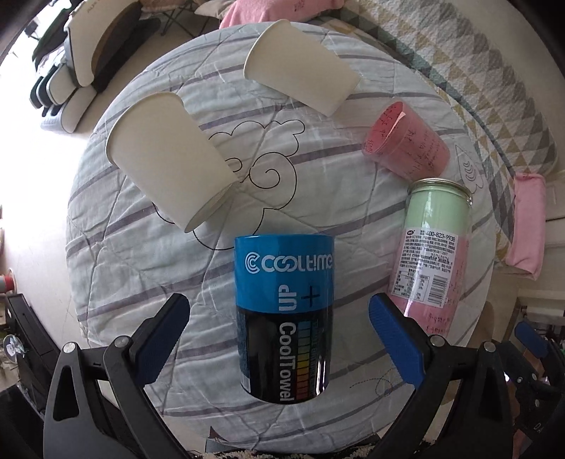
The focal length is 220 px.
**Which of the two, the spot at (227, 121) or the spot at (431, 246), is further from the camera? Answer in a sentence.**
Checking the spot at (227, 121) against the spot at (431, 246), the farther from the camera turns out to be the spot at (227, 121).

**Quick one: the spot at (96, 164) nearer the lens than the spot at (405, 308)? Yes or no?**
No

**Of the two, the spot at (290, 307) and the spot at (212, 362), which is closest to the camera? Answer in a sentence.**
Looking at the spot at (290, 307) and the spot at (212, 362), the camera sits closer to the spot at (290, 307).

